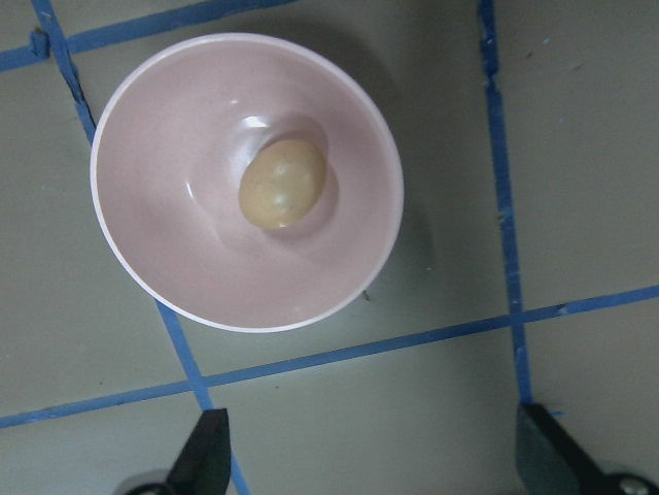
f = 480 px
Operator: Tell me how wide the egg at pixel (282, 183) is. (in mm) Roughly is fine. Write numbers in words.
Robot: Forty millimetres.
Operator: What's the distance from my viewpoint to the egg at pixel (282, 183)? (in mm) Roughly is fine. Write numbers in words.
Robot: Two hundred fifty-one millimetres.
